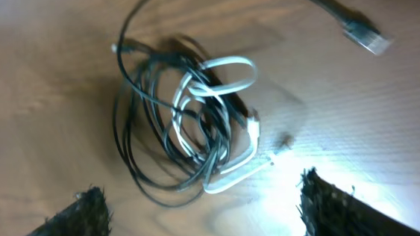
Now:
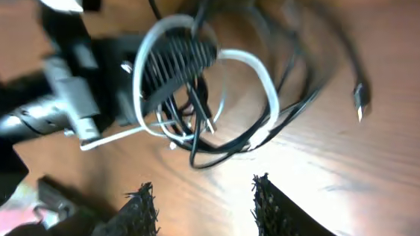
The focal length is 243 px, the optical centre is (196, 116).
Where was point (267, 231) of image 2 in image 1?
on the gripper
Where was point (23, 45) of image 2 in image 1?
[7, 153]
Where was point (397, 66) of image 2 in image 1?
[342, 61]
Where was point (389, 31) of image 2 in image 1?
[319, 31]
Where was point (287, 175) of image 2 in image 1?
[287, 206]
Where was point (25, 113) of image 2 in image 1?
out of view
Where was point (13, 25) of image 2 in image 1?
out of view
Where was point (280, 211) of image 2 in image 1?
on the gripper
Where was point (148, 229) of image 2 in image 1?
on the gripper
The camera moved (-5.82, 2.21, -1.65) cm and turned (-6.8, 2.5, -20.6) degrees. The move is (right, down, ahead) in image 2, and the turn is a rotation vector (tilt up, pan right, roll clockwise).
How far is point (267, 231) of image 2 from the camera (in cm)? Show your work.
In image 1: it moves with the camera, so can't triangulate
Depth ≈ 6.4 cm
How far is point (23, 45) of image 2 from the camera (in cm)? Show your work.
In image 1: (7, 153)
Lens distortion: small
Corrected for the turn = (7, 153) rotated by (6.8, -2.5, 20.6) degrees = (-7, 52)
Parallax in x = -7 - 23 = -30 px
Pixels from centre = -7 - 196 = -203 px
Depth = (focal length * move right - pixels from centre * move ahead) / parallax = (243 * (-5.82) - (-203) * (-1.65)) / (-30) = (-1414.26 - 334.95) / (-30) = -1749.21 / (-30) = 58.3 cm
